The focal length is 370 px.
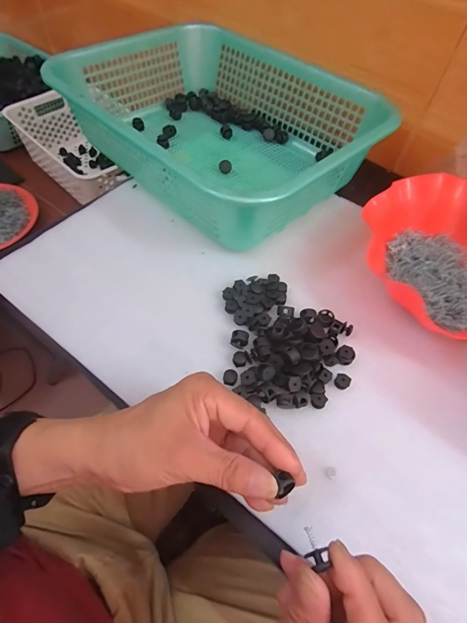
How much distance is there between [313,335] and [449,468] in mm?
155

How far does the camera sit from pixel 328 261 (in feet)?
1.40

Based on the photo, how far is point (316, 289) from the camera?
15.82 inches

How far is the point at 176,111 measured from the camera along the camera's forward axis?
58.8cm

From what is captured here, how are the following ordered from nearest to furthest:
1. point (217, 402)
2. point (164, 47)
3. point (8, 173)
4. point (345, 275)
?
point (217, 402) → point (345, 275) → point (164, 47) → point (8, 173)

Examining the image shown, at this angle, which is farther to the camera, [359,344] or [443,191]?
[443,191]

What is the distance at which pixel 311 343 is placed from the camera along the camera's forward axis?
0.34 meters

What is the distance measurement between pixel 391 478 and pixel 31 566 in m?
0.32

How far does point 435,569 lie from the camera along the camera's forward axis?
26.2cm

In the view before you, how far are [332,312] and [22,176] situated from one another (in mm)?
778

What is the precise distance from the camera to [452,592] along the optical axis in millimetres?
255

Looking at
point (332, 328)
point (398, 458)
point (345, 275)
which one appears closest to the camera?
point (398, 458)

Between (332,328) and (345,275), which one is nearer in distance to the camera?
(332,328)

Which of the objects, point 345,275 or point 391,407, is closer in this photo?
point 391,407

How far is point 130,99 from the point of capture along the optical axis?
22.23 inches

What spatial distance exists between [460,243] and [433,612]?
37.2cm

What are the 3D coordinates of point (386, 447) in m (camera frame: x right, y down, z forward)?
(0.131, 0.117, 0.317)

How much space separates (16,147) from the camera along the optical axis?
86.3cm

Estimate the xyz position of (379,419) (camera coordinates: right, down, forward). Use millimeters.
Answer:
(131, 97, 330)

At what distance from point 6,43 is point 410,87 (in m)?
1.08

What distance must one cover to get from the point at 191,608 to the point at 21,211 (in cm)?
71.5

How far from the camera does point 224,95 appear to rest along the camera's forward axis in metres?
0.62

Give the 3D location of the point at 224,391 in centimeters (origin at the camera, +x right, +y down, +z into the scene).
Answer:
(-0.6, 5.3, 24.6)
